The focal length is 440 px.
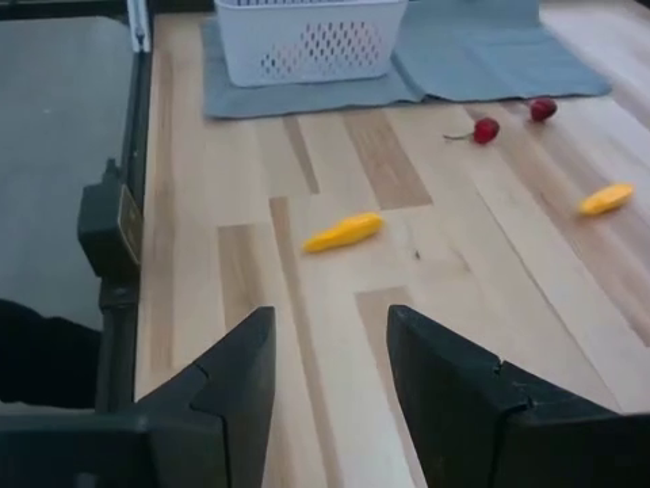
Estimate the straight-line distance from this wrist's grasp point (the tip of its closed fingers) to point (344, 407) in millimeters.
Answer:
156

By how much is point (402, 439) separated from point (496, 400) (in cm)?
19.7

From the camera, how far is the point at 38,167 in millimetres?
1357

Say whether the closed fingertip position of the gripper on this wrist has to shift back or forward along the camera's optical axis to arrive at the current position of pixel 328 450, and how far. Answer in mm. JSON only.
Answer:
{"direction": "forward", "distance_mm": 121}

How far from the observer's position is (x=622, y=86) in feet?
1.73

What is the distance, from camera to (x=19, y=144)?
1415mm

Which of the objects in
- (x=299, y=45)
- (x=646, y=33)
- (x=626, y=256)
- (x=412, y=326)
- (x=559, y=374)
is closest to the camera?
(x=412, y=326)

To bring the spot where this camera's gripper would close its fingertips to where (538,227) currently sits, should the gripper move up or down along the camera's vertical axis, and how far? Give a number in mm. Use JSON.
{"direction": "up", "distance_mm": 33}

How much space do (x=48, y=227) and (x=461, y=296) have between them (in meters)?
1.28

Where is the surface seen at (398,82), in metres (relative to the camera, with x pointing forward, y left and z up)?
(0.483, -0.079, 0.176)

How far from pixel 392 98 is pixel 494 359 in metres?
0.42

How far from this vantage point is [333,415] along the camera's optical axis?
0.799 feet

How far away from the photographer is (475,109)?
46.7 centimetres

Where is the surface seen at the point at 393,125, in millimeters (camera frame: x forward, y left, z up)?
(434, -66, 116)

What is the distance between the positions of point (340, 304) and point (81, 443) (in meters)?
0.26

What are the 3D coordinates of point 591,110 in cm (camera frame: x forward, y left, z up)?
(48.5, -28.1, 14.2)

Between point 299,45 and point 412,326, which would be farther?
point 299,45

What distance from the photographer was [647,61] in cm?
57.1

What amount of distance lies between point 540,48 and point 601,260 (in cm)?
35.0

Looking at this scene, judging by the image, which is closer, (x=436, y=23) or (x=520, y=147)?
(x=520, y=147)

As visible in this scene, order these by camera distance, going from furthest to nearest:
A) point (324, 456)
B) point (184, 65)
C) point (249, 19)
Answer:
1. point (184, 65)
2. point (249, 19)
3. point (324, 456)

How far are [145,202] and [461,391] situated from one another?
0.32m

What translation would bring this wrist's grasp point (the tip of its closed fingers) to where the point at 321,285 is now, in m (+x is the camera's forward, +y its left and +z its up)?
(0.192, 0.005, -0.009)

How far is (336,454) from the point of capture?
23.0 centimetres

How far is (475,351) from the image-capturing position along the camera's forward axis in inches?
3.15

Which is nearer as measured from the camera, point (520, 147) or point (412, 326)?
point (412, 326)

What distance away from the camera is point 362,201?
0.36m
